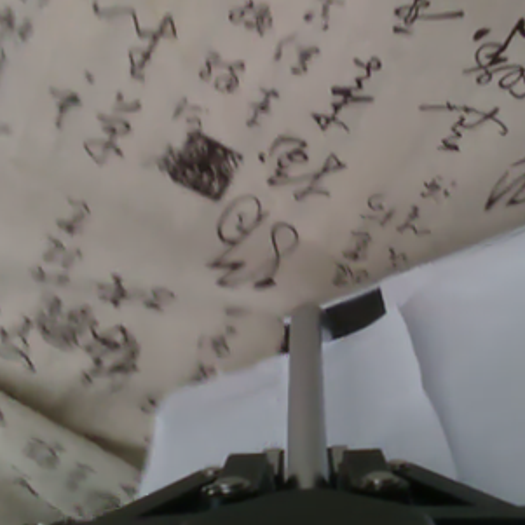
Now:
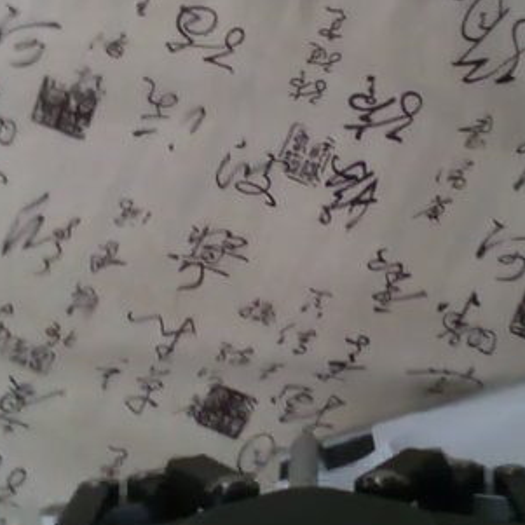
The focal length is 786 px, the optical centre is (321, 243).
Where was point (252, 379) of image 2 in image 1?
[237, 124]
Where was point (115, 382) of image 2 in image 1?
[72, 119]
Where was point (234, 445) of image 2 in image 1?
[215, 208]
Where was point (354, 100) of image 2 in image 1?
out of view
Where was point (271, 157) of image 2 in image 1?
out of view
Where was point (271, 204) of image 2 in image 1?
out of view
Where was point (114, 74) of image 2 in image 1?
out of view
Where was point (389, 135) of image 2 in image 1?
out of view
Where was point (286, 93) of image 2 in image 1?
out of view
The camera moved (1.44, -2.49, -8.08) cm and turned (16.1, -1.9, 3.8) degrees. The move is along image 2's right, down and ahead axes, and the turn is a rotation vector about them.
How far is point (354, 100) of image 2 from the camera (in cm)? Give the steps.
Match in image 1: out of view, so can't triangulate
Depth by eye ≈ 45.0 cm
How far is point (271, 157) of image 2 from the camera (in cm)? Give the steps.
Match in image 1: out of view, so can't triangulate
Depth by eye ≈ 45.7 cm
